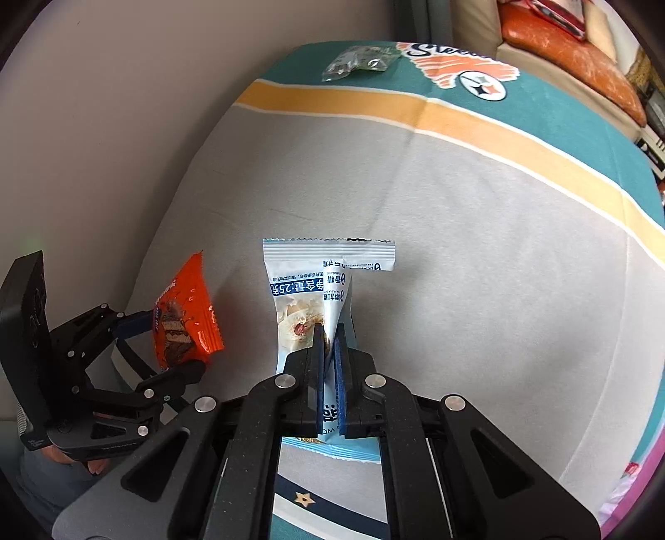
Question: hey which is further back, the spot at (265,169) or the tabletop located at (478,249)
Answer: The spot at (265,169).

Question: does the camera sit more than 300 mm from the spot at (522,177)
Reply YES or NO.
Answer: NO.

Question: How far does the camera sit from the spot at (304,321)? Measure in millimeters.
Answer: 125 mm.

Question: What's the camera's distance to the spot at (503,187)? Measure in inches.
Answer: 6.4 in.

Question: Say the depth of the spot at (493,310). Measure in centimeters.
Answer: 14.4 cm.

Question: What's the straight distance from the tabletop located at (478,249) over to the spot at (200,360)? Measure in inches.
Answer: 8.0 in.

